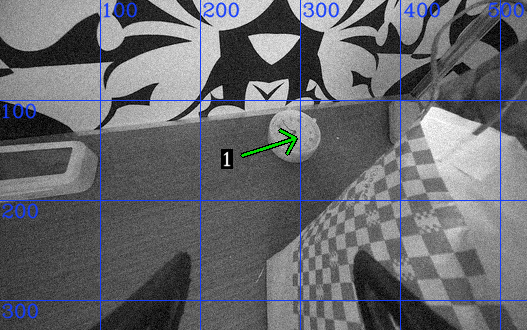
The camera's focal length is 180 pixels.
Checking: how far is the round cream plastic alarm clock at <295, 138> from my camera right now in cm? around 42.9 centimetres
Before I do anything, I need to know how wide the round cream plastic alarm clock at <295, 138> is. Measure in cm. around 12.5 centimetres
